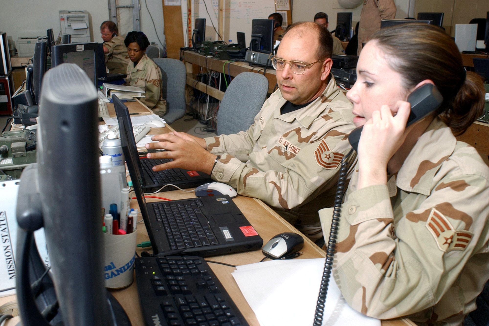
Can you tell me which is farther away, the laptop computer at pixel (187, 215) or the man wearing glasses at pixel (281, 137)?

the man wearing glasses

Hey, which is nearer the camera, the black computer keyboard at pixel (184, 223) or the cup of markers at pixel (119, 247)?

the cup of markers

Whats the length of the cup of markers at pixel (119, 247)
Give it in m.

approx. 0.142 m

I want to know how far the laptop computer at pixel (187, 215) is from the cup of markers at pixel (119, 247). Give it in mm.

approx. 295 mm

